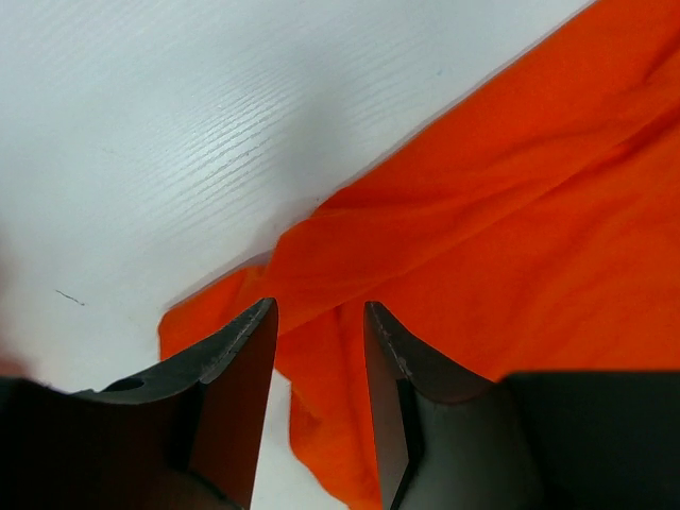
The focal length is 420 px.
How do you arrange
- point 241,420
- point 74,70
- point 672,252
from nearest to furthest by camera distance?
point 241,420 → point 74,70 → point 672,252

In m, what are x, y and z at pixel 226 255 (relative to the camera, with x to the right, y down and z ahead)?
(-0.059, -0.003, 0.227)

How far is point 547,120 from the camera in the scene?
8.20 inches

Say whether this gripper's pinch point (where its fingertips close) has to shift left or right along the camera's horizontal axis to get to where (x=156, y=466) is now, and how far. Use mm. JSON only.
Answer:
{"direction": "left", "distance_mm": 20}

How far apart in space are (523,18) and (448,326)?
0.162 metres

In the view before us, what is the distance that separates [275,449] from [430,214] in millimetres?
185

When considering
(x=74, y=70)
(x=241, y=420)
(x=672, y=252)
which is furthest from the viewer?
(x=672, y=252)

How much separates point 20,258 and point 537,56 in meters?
0.285

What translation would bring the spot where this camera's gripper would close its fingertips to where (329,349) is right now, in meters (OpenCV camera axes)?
(0.002, 0.033, 0.088)

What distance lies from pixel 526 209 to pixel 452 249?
45 millimetres

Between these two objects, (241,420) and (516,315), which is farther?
(516,315)

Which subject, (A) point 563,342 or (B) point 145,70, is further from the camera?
(A) point 563,342

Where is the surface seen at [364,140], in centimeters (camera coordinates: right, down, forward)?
(1.5, -6.1, 21.0)

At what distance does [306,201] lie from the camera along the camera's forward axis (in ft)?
0.718

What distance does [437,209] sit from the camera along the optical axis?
8.39 inches

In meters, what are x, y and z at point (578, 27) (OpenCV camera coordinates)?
(0.116, -0.112, 0.195)

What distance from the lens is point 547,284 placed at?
0.241 m

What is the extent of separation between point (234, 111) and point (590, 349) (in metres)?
0.254

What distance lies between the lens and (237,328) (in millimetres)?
112

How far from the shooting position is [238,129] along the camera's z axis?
0.672 ft

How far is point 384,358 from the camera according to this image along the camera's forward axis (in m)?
0.101

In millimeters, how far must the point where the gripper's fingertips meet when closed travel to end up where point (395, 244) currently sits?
79

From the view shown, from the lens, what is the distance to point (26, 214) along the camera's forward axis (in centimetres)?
21.3

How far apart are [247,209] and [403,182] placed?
0.270 feet

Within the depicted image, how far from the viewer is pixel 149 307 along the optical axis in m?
0.235

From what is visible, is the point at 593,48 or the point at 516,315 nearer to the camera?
the point at 593,48

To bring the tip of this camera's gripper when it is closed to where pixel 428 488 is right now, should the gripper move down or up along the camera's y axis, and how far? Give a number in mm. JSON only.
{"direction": "down", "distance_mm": 20}
